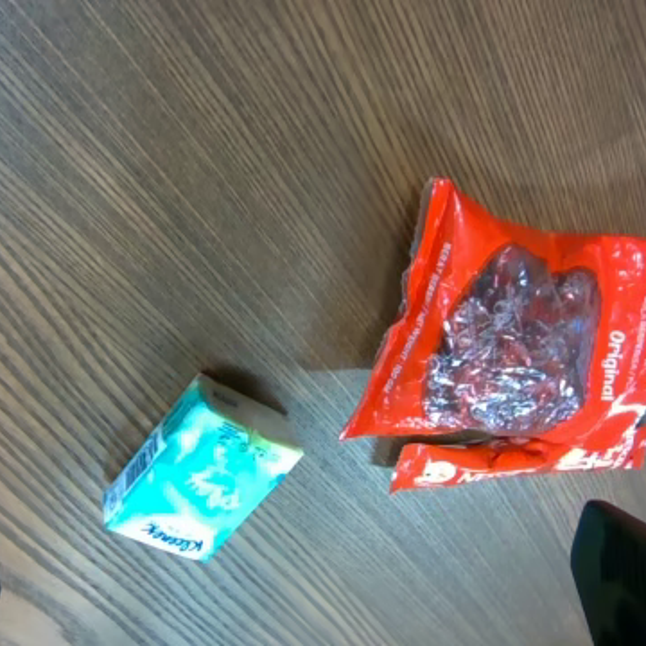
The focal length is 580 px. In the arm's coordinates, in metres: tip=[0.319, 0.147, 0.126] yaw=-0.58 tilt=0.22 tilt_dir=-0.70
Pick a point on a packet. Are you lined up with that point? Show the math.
Packet: at (555, 325)
Going straight down, the gripper lands at: (201, 245)
Error right in the image ≈ 0.132 m
Error up in the image ≈ -0.030 m
Image right, in the arm's axes = (cos(yaw), sin(yaw)) = (cos(-0.58), sin(-0.58)) = (0.836, -0.548)
Image up, in the arm's axes = (-sin(yaw), cos(yaw)) = (0.548, 0.836)
Move = error right × image right + error up × image up = 0.132 × (0.836, -0.548) + (-0.030) × (0.548, 0.836) = (0.094, -0.097) m
Goal = tip + move = (0.319, 0.147) + (0.094, -0.097) = (0.413, 0.050) m
Distance to move = √(0.094² + (-0.097)²) = 0.135 m
Lined up (within 0.02 m)? 0.135 ≥ 0.02, so no
